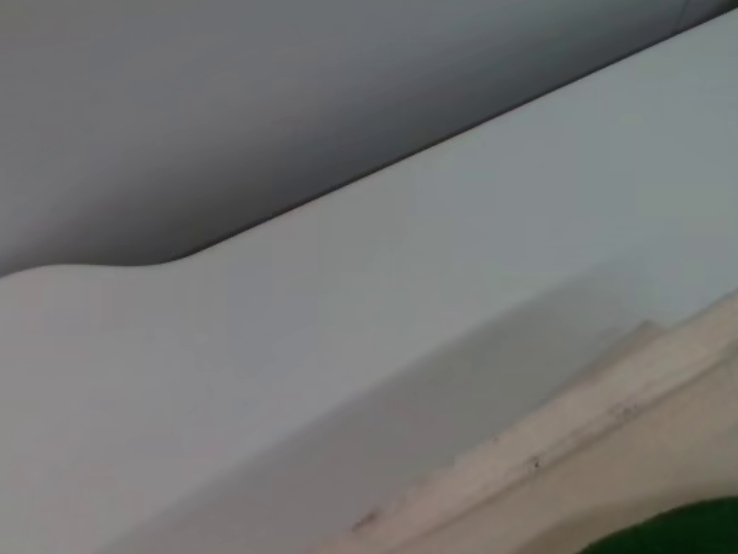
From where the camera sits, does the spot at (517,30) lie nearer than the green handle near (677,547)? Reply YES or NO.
NO
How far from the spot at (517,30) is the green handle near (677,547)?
22.7 cm
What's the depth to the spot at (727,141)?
36.5 cm
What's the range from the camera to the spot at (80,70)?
26.1 cm
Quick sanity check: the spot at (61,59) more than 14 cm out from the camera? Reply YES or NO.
YES
